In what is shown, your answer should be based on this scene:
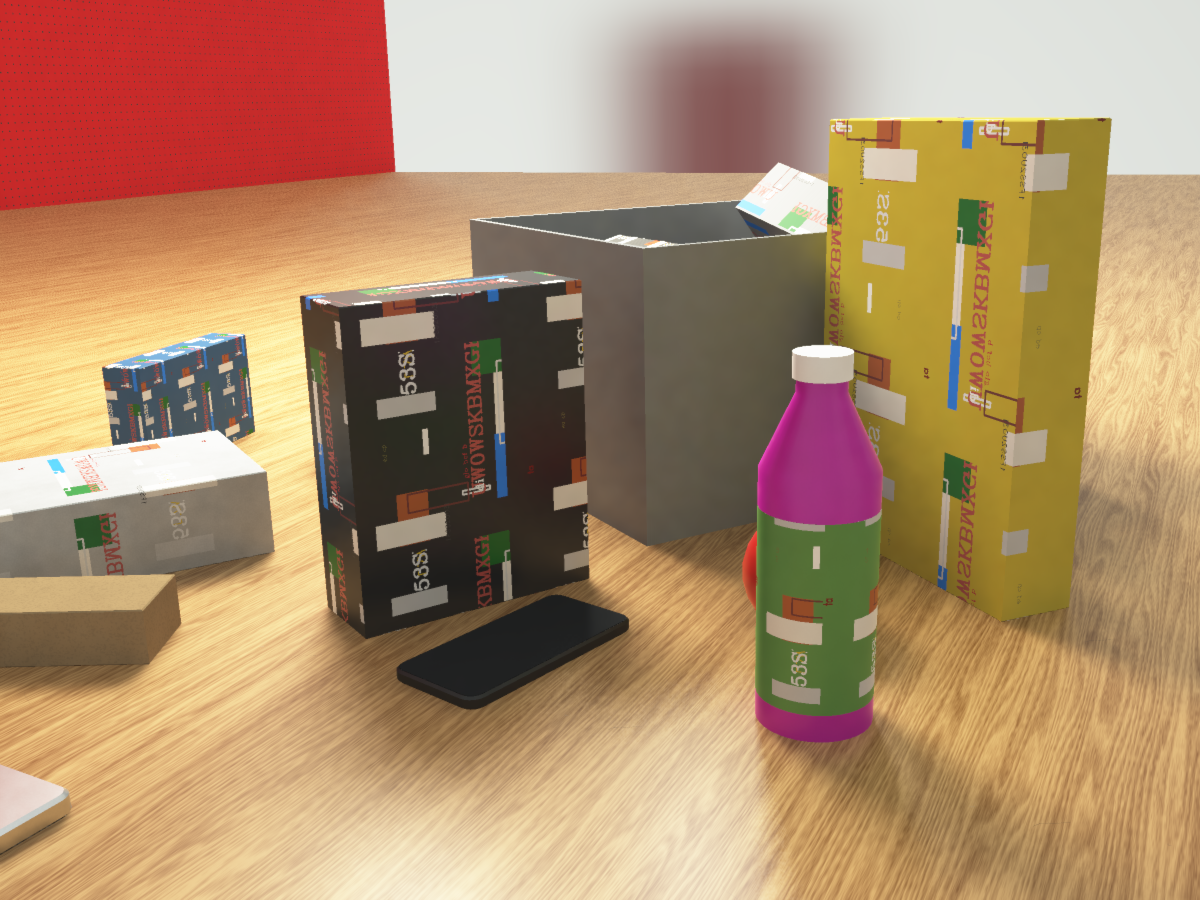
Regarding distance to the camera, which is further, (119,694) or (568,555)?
(568,555)

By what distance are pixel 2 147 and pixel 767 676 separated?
14.734 ft

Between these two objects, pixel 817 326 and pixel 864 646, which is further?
pixel 817 326

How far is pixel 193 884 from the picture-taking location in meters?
0.52

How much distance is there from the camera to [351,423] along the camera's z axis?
0.72 m

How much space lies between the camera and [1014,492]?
2.426ft

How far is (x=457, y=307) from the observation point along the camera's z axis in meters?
0.74

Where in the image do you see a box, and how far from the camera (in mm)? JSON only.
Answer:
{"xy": [181, 391], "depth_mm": 1137}

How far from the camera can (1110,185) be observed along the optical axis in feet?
14.08

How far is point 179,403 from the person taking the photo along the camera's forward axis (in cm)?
113.5

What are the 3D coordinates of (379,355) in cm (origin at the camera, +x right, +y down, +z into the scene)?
(-13.1, -5.6, 72.3)

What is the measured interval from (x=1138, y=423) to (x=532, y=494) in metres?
0.71

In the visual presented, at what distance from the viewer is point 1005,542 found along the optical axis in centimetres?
74.8

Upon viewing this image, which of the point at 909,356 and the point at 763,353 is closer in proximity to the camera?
the point at 909,356

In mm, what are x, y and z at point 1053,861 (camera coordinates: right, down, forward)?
(195, 177, 524)

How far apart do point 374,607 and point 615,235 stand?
536 mm

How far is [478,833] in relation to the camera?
1.817 ft

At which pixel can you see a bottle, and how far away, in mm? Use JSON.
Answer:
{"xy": [818, 559], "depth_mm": 598}

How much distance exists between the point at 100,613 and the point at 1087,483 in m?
0.77
